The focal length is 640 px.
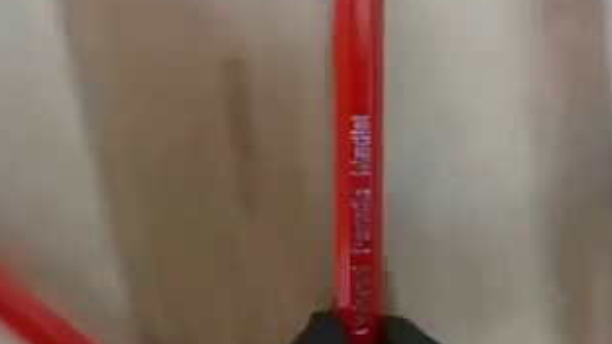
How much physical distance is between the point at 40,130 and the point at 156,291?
0.103ft

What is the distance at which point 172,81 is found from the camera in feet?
0.337

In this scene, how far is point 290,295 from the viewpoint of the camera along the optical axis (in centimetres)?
10.3

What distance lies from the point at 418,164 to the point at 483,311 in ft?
0.093

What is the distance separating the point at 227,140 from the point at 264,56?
1.5 cm

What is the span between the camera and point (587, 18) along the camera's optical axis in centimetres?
10.6

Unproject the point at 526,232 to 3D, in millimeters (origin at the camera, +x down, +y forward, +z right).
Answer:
(10, 108, 38)

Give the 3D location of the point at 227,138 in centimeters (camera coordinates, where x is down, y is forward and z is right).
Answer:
(-0.5, 10.2, -1.2)

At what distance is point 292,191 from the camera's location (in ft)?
0.332

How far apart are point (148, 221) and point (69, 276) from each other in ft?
0.052

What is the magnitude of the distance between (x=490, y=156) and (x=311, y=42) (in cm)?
3.5

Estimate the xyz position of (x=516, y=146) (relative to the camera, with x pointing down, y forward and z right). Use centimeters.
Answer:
(-0.4, 10.7, 3.5)

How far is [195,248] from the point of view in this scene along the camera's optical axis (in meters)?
0.104

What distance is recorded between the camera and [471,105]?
10.6 cm

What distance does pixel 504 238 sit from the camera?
10.8 cm

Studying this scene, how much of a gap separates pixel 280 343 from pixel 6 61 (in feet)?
0.203

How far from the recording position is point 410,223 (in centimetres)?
10.6

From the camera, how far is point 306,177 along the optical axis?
0.101 m
